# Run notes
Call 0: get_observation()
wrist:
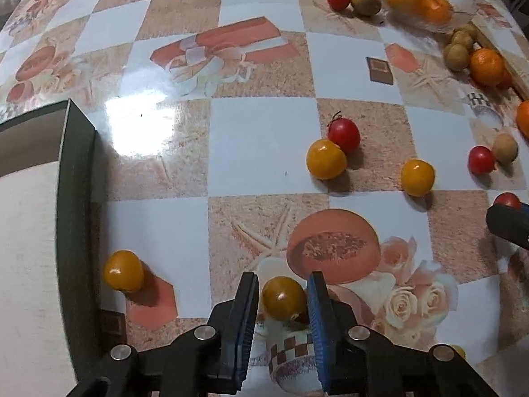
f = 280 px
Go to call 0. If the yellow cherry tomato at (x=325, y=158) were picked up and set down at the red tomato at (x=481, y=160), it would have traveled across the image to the right.
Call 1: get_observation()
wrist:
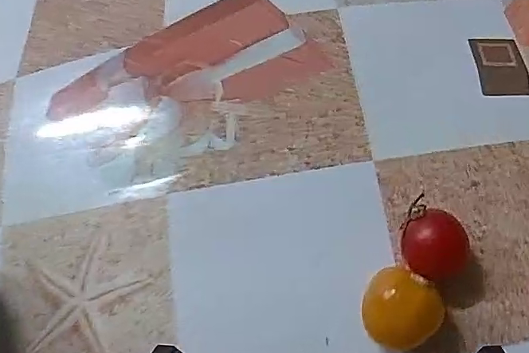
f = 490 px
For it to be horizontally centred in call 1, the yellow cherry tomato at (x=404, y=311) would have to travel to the left.
